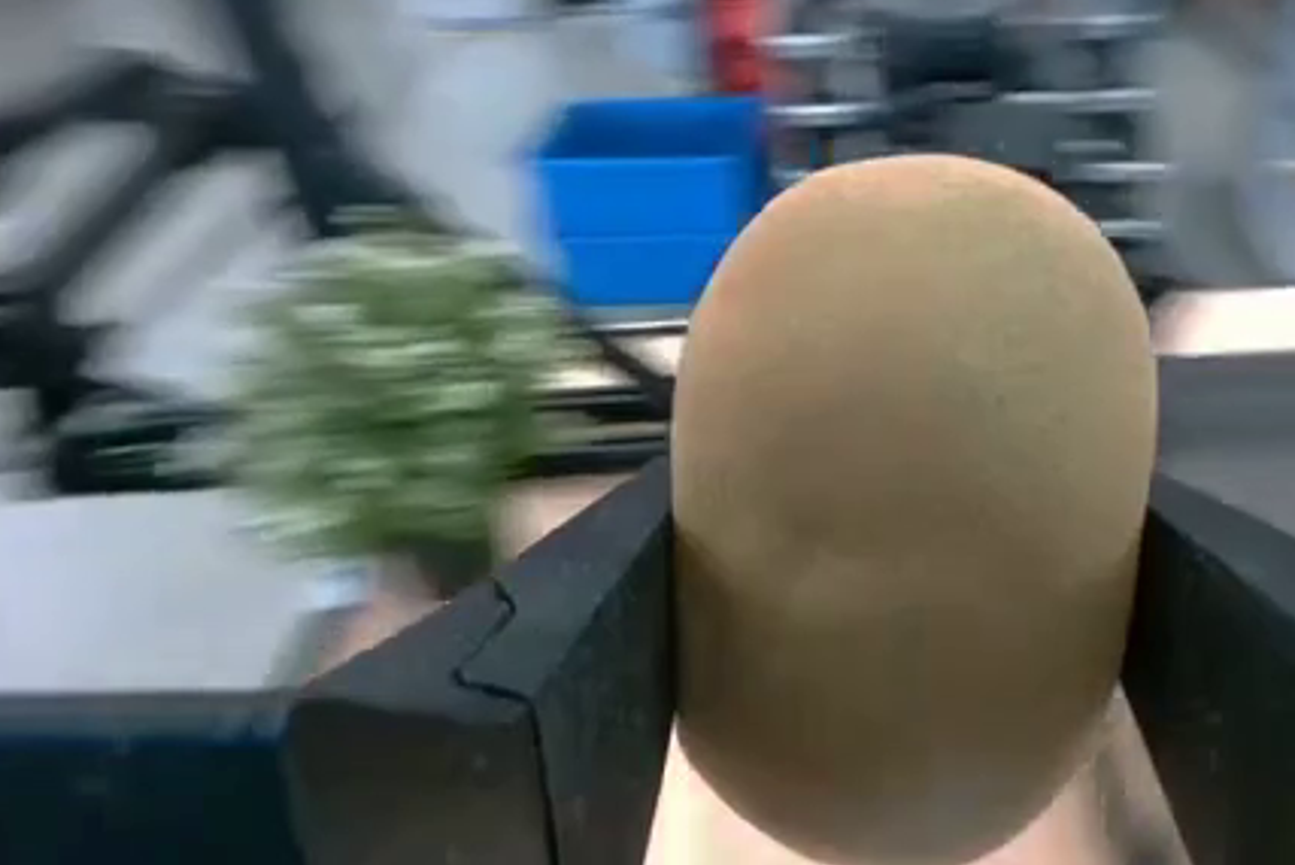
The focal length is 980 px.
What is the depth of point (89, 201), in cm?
66.8
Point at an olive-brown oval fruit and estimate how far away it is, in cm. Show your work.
Location: (917, 414)
Edges: (674, 511), (1141, 511)
Size in pixels = 1141 - 674 = 467 px
Physical size ~ 4.2 cm
Distance = focal length * physical size / size in pixels = 980 * 4.2 / 467 = 8.8 cm
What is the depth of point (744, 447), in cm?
8.6
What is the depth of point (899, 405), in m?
0.08
